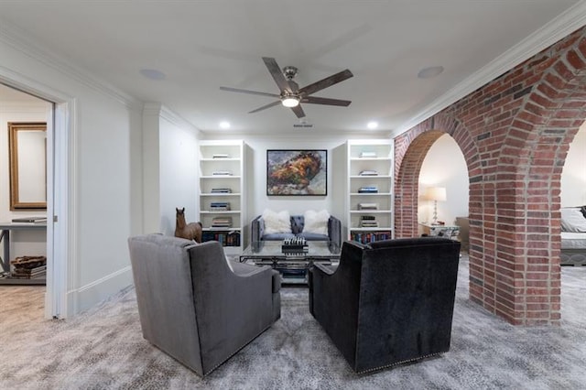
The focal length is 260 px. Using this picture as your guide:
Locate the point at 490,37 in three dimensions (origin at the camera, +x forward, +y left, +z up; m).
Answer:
(2.10, -1.60, 1.27)

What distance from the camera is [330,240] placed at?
4.71 m

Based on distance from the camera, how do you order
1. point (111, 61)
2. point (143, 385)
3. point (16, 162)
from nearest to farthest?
1. point (143, 385)
2. point (111, 61)
3. point (16, 162)

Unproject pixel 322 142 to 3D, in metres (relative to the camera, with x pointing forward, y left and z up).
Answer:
(5.45, -0.63, 1.11)

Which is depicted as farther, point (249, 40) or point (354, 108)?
point (354, 108)

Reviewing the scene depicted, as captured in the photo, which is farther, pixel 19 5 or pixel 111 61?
pixel 111 61

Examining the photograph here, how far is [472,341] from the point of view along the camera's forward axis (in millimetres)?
2127

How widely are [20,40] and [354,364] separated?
3.51 meters

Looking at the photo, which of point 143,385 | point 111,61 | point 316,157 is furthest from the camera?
point 316,157

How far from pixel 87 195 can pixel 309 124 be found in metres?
3.39

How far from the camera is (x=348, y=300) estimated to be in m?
1.73

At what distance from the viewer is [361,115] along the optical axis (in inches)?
166

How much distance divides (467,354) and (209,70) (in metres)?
3.35

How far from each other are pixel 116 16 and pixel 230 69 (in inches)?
38.2

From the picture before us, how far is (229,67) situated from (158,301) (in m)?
2.16

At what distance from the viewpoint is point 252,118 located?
432 cm

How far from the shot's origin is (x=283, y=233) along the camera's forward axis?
4848mm

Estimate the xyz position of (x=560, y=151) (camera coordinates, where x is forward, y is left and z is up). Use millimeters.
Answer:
(2301, -2377, 386)

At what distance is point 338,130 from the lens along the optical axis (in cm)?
521

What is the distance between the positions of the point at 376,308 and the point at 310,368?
2.15 ft

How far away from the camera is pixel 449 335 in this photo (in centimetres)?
190

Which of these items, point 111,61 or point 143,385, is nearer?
point 143,385

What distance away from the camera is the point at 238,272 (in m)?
2.27
